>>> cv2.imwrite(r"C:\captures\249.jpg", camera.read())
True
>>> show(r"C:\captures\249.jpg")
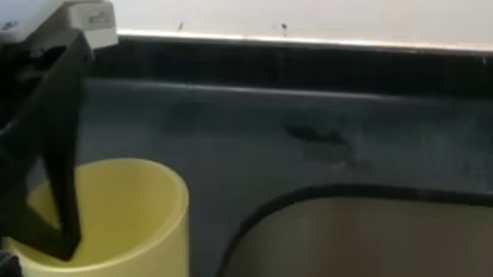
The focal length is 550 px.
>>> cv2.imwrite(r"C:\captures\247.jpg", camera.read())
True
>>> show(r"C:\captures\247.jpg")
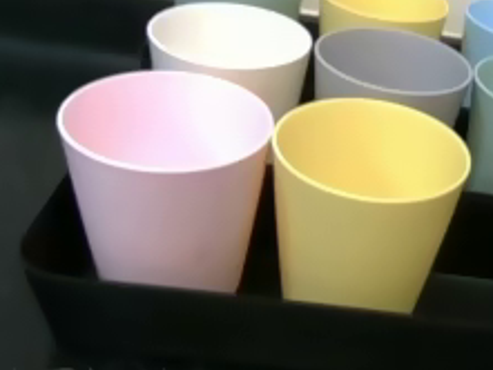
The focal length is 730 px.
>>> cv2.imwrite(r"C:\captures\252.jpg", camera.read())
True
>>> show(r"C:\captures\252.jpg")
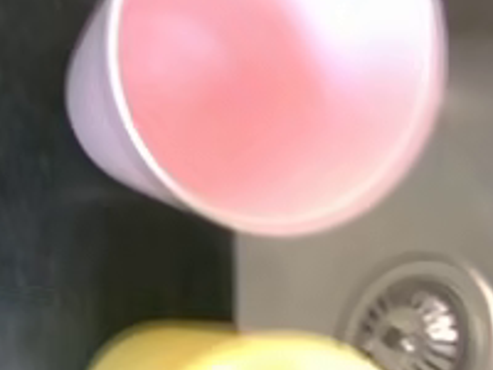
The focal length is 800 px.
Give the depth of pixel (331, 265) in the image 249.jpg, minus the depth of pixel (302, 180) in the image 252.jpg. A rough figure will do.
0.16 metres
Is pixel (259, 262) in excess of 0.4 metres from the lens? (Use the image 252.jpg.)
no
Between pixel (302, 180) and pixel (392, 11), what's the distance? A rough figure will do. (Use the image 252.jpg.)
0.04 metres
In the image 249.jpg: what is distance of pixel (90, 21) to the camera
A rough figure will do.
0.28 metres
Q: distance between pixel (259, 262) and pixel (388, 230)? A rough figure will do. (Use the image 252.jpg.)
0.05 metres
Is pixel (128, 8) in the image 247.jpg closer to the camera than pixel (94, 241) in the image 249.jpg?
no
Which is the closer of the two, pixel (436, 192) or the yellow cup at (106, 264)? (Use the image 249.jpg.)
the yellow cup at (106, 264)
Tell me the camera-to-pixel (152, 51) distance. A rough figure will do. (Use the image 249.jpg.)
0.54 metres
